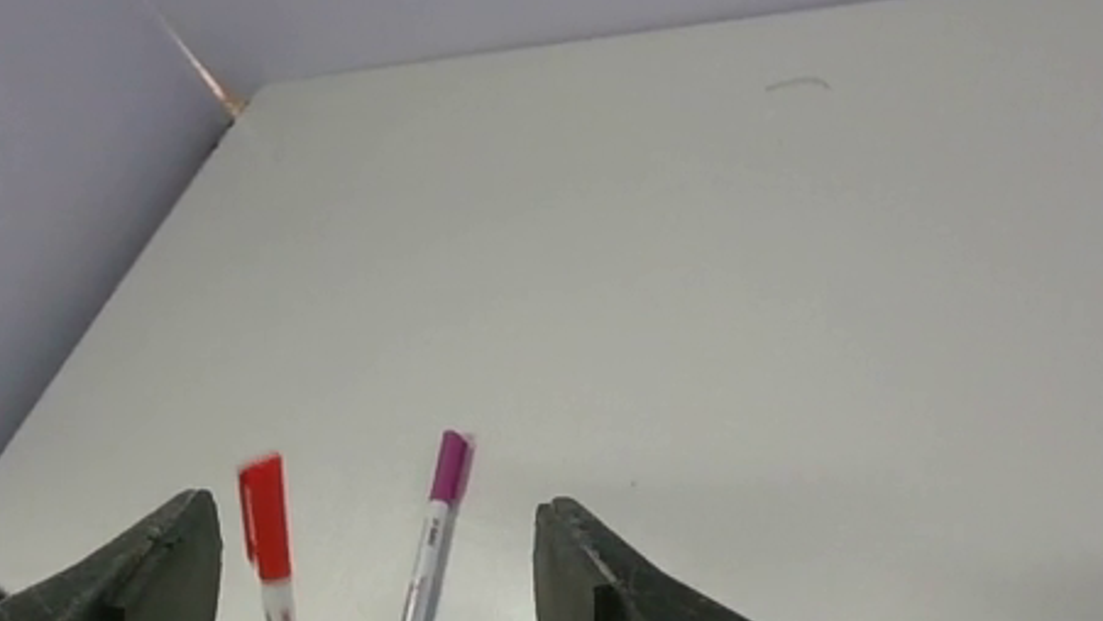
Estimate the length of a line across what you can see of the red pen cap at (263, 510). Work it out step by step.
Real size ~ 3.9 cm
Endpoints: (260, 461), (269, 581)
Size in the image = sqrt((269 - 260)**2 + (581 - 461)**2) = 120 px
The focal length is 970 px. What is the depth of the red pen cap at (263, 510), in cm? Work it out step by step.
Distance = focal length * real size / size in the image = 970 * 3.9 / 120 = 31.5 cm
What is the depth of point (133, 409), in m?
0.675
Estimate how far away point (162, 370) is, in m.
0.685
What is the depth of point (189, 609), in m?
0.124
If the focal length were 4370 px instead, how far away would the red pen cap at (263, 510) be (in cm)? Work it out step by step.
Distance = focal length * real size / size in the image = 4370 * 3.9 / 120 = 142.0 cm
